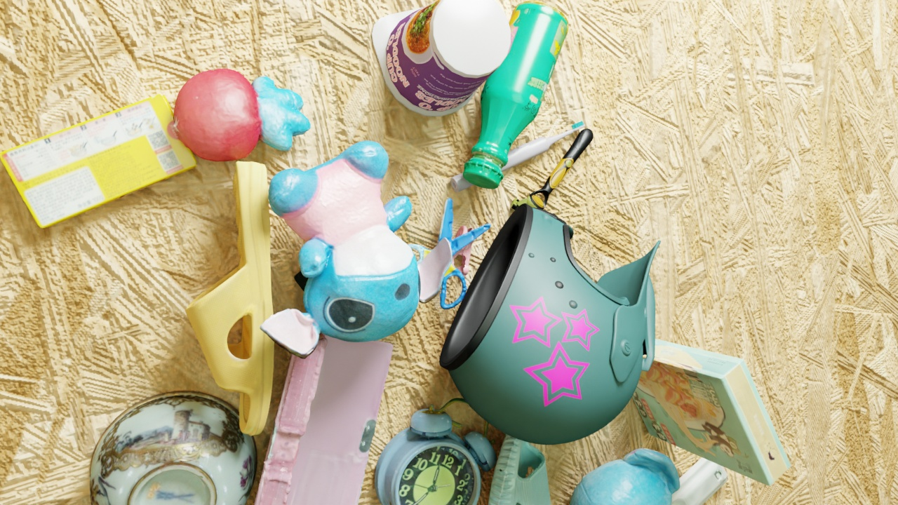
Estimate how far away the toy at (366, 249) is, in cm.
62.1
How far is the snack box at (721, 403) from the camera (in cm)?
75.7
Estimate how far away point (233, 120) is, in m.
0.606
